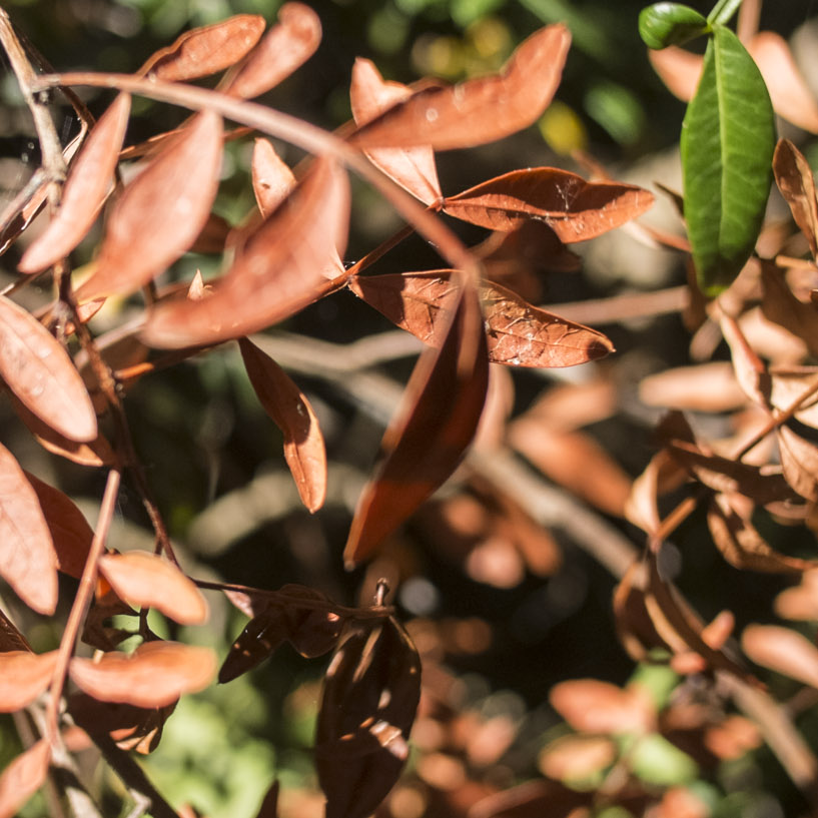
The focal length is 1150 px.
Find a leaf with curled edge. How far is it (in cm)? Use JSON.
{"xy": [427, 427], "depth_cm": 11.6}
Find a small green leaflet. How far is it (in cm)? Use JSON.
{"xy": [726, 160], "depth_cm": 17.1}
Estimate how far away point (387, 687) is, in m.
0.184
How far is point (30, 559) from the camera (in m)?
0.133
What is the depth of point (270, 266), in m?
0.112
